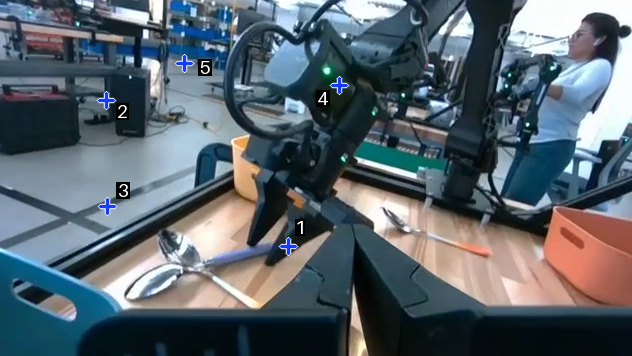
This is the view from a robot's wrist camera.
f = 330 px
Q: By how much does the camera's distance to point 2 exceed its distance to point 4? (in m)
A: 3.24
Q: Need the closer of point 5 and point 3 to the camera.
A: point 3
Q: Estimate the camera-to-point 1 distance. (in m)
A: 0.35
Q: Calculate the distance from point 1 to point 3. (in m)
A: 2.01
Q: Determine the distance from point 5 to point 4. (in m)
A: 5.93
